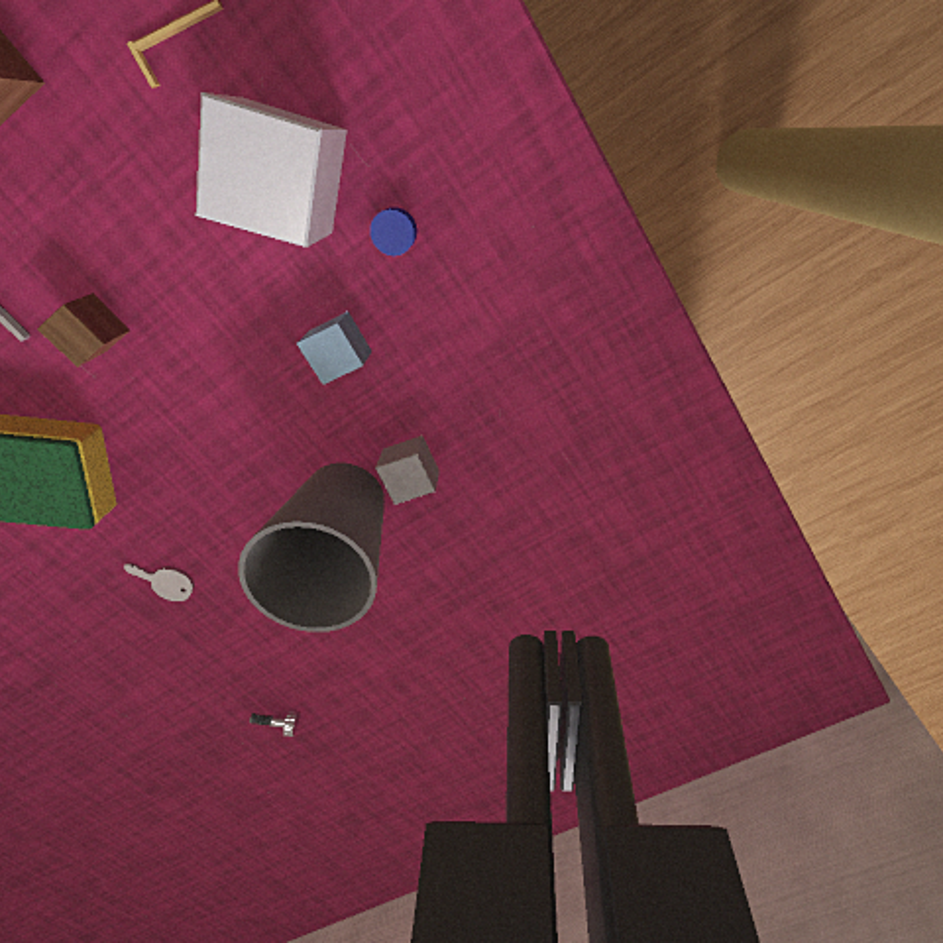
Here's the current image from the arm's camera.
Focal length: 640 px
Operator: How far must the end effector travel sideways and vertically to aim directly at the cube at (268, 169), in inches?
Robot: Left by 4.7 inches, then up by 2.9 inches.
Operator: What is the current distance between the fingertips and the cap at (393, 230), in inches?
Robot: About 10.6 inches.
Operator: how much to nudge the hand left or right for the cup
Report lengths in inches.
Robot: Left by 5.3 inches.
